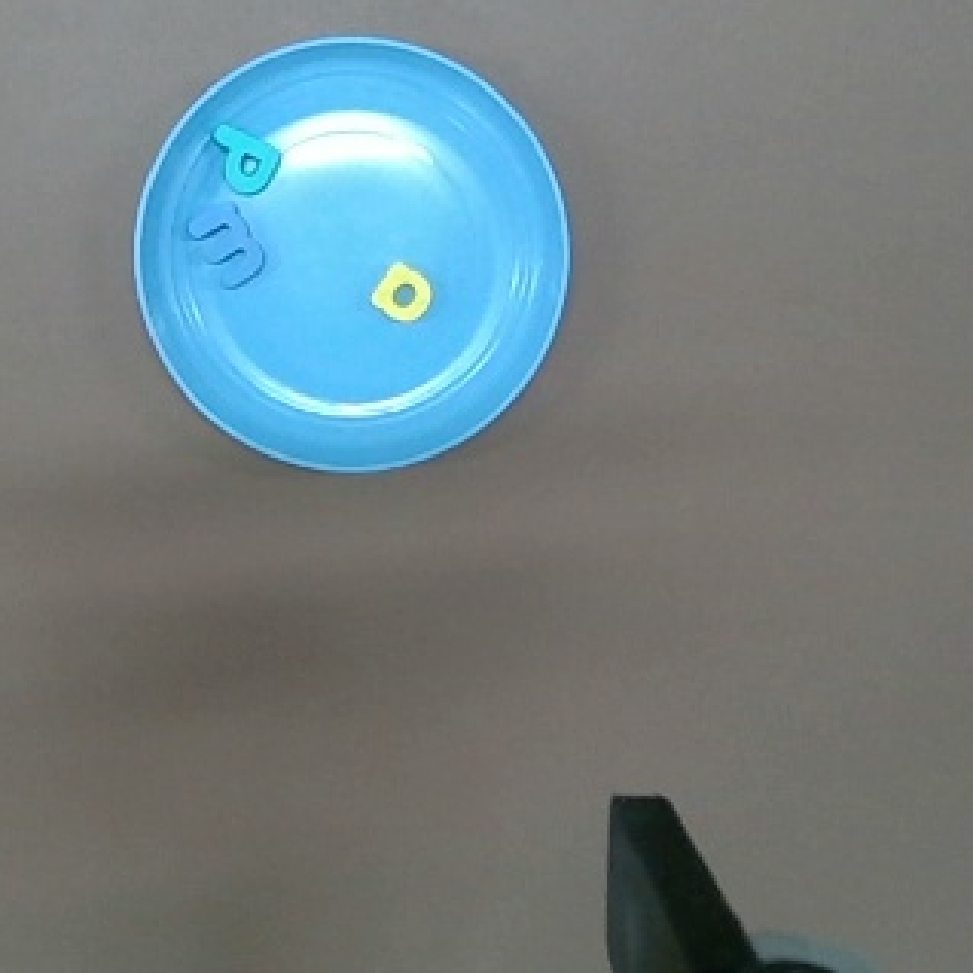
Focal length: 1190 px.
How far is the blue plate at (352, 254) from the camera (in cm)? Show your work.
Actual size ~ 19.6 cm
Edges: (199, 407), (506, 100)
Size in pixels = sqrt((506 - 199)**2 + (407 - 100)**2) = 434 px
Depth = focal length * actual size / size in pixels = 1190 * 19.6 / 434 = 53.7 cm
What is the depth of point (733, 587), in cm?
59.0
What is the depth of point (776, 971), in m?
0.109
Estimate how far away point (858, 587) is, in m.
0.593
